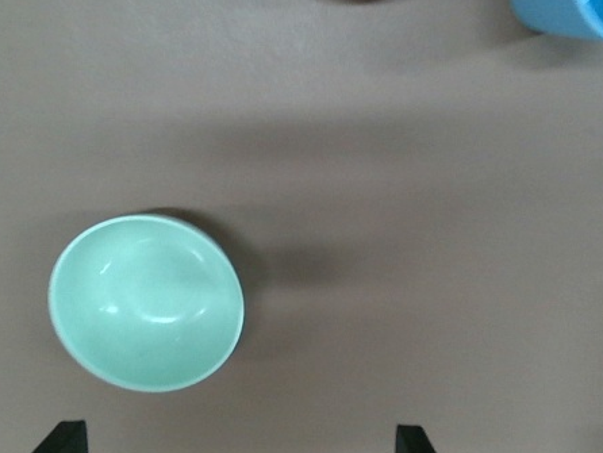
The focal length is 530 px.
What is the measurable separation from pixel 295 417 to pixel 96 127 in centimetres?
28.8

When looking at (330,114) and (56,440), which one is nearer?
(56,440)

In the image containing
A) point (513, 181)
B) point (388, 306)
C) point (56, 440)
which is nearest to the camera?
point (56, 440)

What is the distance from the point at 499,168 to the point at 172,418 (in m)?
0.339

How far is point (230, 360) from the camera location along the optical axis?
435 millimetres

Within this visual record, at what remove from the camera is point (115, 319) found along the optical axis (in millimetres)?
400

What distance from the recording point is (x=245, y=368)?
0.437 metres

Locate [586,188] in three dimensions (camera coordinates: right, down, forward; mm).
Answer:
(214, -28, 401)

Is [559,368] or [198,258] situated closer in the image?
[198,258]

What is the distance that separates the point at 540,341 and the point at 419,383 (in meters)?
0.105

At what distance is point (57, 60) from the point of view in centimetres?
35.9

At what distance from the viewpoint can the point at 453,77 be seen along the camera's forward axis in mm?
374

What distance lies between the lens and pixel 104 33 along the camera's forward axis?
356 mm

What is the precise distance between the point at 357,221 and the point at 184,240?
0.429 ft

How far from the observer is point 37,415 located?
442 mm

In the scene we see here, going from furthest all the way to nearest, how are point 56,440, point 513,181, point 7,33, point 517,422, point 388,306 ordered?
1. point 517,422
2. point 388,306
3. point 513,181
4. point 7,33
5. point 56,440

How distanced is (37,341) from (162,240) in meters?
0.150

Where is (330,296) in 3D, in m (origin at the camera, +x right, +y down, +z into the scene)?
(0.023, 0.056, 0.419)

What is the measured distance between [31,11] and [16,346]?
0.862 feet

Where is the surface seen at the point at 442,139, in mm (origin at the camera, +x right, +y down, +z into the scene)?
(102, -63, 386)

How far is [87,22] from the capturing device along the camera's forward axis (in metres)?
0.353

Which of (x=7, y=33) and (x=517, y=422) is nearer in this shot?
(x=7, y=33)

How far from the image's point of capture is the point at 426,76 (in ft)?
1.223
